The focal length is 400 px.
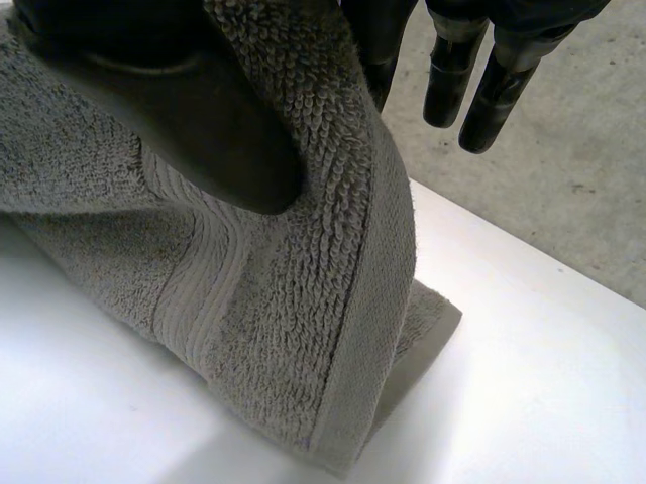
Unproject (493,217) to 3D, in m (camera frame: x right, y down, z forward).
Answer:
(0.280, -0.035, 0.639)

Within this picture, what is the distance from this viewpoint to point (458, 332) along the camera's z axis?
1.304 feet

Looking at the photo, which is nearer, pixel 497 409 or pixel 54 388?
pixel 54 388

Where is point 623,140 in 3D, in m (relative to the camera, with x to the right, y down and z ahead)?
(0.406, -0.131, 0.526)

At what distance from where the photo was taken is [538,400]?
0.352 meters

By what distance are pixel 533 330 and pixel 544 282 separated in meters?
0.119

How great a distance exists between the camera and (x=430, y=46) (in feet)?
2.071

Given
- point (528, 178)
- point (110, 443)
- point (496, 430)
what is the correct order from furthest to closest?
1. point (528, 178)
2. point (496, 430)
3. point (110, 443)

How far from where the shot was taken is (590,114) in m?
0.538

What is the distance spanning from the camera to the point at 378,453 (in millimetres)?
270

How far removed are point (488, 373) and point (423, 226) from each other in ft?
0.786

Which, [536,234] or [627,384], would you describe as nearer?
[627,384]

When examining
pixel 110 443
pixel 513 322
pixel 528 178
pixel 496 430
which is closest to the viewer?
pixel 110 443

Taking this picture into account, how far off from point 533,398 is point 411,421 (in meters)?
0.134

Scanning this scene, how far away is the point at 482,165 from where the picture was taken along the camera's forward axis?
2.064ft

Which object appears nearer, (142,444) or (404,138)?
(142,444)

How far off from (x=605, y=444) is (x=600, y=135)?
1.322ft

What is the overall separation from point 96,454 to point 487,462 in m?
0.259

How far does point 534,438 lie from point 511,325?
137 mm

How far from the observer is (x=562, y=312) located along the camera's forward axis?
0.482m

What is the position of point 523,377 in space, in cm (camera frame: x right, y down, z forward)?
(19.1, 13.0, 37.0)

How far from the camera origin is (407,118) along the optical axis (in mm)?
678

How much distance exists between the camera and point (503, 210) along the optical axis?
628 mm
